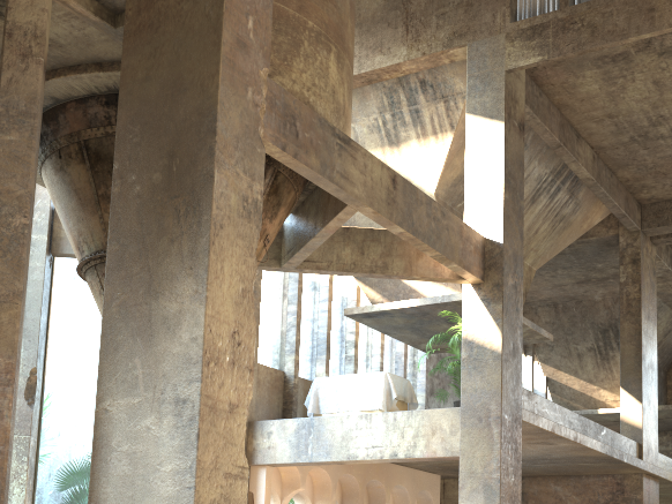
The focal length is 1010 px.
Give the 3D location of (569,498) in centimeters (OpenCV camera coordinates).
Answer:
(473, 494, 1995)

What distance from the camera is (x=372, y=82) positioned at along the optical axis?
55.0ft

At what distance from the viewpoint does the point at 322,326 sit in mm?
18496

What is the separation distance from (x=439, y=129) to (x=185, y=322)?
9.59 meters

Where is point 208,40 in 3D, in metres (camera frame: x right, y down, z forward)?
(-1.00, -1.63, 8.39)

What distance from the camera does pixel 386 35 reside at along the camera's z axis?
16454mm

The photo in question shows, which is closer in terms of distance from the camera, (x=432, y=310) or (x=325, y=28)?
(x=325, y=28)

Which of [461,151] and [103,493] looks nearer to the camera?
[103,493]

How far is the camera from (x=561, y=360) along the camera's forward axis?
88.4ft

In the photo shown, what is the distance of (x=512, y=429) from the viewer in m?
13.7

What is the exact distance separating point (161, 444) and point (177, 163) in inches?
88.0

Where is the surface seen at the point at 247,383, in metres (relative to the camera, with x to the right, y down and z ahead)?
(-0.69, 1.02, 7.89)

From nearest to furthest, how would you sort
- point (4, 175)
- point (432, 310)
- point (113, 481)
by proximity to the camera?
point (113, 481)
point (4, 175)
point (432, 310)

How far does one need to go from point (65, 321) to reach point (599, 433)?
4131 cm

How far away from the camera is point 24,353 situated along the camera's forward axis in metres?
13.1

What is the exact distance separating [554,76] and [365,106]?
300 cm

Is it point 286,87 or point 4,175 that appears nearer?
point 4,175

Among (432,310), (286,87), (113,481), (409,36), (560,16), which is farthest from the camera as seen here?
(432,310)

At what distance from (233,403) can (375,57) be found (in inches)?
384

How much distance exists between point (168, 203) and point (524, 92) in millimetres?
8746

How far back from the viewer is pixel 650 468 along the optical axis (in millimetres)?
19253

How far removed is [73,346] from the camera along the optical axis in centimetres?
5559

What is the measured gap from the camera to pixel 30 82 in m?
8.51
